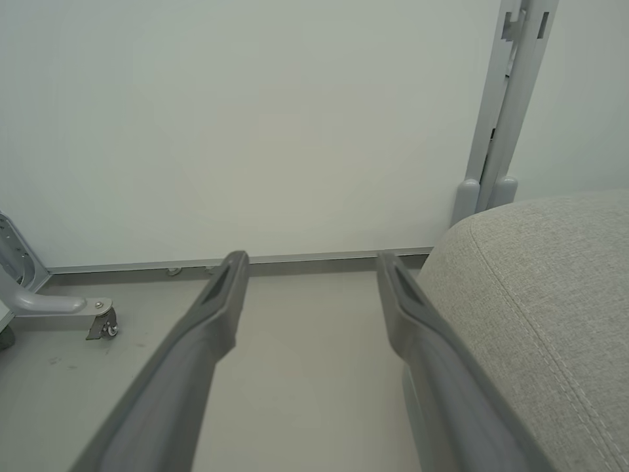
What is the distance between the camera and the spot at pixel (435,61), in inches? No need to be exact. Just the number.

19

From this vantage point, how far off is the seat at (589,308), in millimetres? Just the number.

227

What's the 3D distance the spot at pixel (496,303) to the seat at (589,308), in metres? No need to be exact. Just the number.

0.06

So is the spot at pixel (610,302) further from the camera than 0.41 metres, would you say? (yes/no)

No.

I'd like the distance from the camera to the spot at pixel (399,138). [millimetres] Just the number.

558

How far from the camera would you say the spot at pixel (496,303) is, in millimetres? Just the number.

270

